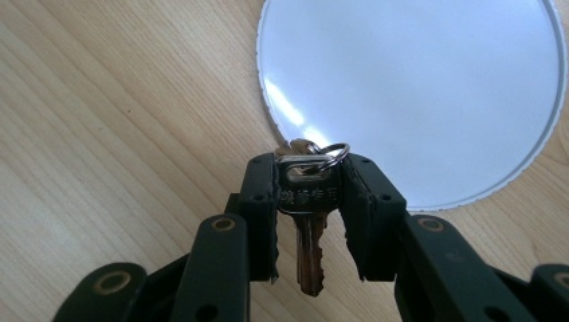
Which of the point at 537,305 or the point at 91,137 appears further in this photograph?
the point at 91,137

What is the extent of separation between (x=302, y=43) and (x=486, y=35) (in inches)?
4.07

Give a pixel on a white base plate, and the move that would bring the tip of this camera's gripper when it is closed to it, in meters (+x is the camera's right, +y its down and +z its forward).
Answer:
[409,86], offset (0.060, -0.047, 0.046)

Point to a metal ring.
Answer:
(321, 153)

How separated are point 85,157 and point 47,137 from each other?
0.024 meters

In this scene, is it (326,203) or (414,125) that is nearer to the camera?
(326,203)

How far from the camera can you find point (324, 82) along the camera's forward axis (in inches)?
6.15

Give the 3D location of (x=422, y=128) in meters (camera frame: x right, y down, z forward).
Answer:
(0.074, -0.017, 0.156)

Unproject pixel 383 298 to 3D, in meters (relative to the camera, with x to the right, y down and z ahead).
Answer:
(0.054, 0.075, 0.159)

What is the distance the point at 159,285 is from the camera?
0.203 ft

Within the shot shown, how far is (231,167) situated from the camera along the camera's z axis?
0.531ft

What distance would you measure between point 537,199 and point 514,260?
3.8cm

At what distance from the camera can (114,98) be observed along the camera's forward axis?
0.163m

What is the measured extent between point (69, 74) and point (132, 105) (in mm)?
40

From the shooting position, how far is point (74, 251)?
156 millimetres

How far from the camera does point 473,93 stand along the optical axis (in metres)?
0.159

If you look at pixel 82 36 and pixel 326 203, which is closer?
pixel 326 203

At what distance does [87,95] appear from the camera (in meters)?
0.163

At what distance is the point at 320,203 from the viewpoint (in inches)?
3.90
